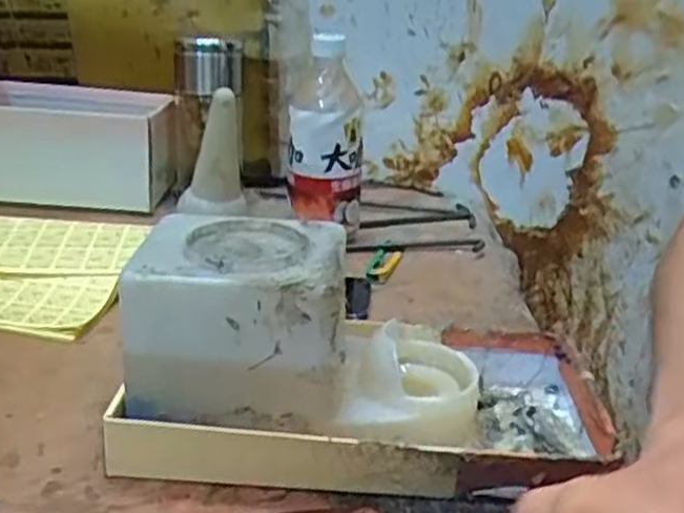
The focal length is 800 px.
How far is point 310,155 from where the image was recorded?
0.732 metres

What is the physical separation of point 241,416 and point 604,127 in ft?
2.126

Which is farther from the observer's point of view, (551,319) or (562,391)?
(551,319)

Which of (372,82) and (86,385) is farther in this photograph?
(372,82)

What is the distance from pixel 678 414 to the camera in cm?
27.7

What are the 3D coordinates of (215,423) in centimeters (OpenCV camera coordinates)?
(-6.8, 8.9, 42.8)

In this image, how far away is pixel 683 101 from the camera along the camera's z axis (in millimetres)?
905

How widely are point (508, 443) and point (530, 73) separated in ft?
1.838

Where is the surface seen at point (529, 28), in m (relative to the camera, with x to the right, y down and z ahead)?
(0.207, -0.252, 0.883)

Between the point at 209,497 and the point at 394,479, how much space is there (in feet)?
0.327

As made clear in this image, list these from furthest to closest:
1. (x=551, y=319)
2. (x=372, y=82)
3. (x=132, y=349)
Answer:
(x=551, y=319), (x=372, y=82), (x=132, y=349)

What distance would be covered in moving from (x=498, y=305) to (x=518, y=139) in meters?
0.321

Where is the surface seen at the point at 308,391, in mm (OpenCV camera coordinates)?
(-18, 72, 427)

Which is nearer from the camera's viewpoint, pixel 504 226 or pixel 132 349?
pixel 132 349

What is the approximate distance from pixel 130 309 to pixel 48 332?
0.655 feet

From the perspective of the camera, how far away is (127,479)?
0.435 meters

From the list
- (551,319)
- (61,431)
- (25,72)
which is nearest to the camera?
(61,431)

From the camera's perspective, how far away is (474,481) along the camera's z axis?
42.5cm

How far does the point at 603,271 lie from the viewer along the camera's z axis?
3.213 feet

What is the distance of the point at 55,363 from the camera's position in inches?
21.50

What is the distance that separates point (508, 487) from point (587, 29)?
2.034 ft

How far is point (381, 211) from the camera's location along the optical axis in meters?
0.851

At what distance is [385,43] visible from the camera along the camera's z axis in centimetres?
89.6
